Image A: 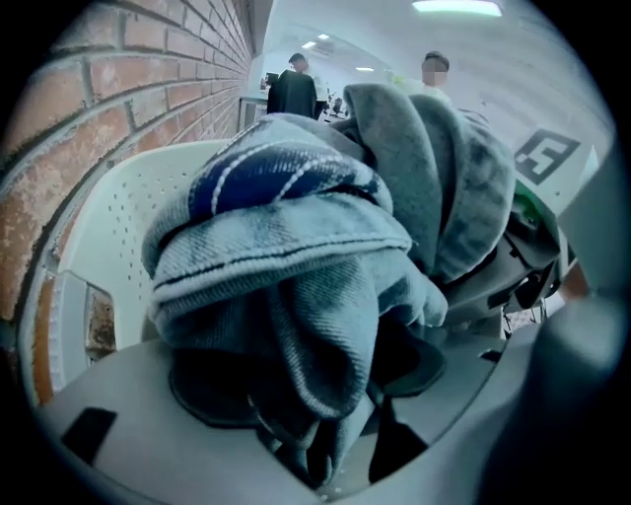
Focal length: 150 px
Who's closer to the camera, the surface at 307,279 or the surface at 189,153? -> Comparing how far the surface at 307,279 and the surface at 189,153 are from the camera, the nearer is the surface at 307,279.
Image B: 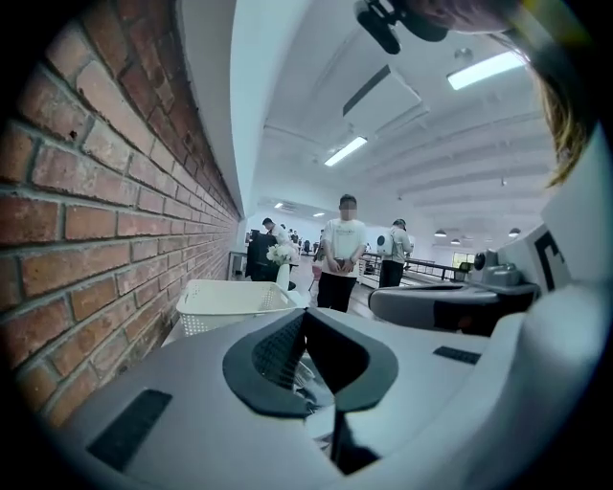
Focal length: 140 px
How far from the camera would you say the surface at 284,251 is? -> The depth of the surface at 284,251 is 76.6 centimeters.
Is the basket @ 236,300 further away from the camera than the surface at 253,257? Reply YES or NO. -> NO
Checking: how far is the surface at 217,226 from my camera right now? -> Measured from the camera, the surface at 217,226 is 105.9 centimeters away.
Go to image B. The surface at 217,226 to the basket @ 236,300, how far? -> A straight line from the surface at 217,226 to the basket @ 236,300 would be 76.3 centimeters long.
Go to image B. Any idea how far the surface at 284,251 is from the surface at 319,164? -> The Euclidean distance from the surface at 284,251 to the surface at 319,164 measures 311.9 centimeters.
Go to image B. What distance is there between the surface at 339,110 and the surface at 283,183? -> The 3D distance between the surface at 339,110 and the surface at 283,183 comes to 210.1 centimeters.
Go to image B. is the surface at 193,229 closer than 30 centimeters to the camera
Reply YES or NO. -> NO
